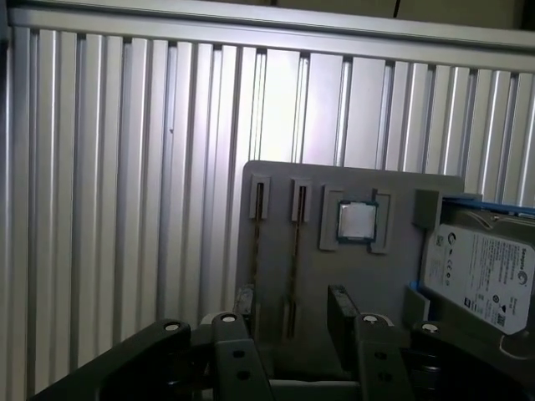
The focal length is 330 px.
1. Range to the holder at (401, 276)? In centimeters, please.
about 30.7 centimeters
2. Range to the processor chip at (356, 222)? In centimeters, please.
about 29.1 centimeters
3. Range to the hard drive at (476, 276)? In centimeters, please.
about 23.1 centimeters
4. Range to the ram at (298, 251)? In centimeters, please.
about 29.8 centimeters
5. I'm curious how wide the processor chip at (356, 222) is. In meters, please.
about 0.032 meters
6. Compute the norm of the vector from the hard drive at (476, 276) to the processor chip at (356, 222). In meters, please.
about 0.098 meters
